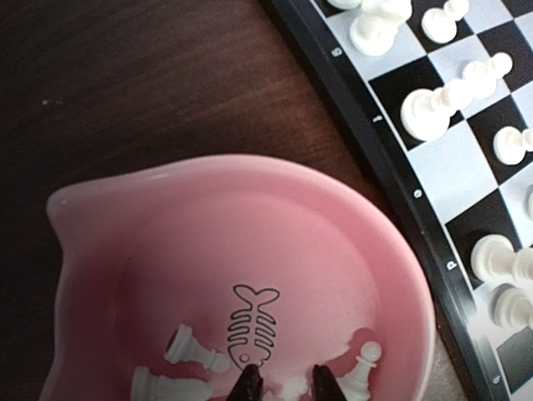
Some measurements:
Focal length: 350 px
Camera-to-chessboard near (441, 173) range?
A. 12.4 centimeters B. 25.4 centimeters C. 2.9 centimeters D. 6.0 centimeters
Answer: A.
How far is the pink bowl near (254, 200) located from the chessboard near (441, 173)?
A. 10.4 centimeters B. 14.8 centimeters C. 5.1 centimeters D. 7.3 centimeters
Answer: D.
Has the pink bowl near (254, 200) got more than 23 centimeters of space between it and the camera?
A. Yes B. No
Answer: B.
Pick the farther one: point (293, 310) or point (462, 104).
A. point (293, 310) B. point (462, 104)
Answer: A.
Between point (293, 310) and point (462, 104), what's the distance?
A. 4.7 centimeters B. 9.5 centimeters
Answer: B.
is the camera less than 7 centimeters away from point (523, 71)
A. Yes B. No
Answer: B.
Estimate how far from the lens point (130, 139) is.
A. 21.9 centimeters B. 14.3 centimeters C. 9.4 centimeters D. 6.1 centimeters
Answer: B.
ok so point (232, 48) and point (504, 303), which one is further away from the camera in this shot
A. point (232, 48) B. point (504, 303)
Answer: A.
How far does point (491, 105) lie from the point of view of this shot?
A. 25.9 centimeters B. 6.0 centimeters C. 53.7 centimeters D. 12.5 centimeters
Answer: D.
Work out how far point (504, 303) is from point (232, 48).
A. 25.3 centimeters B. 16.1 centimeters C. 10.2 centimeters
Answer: B.
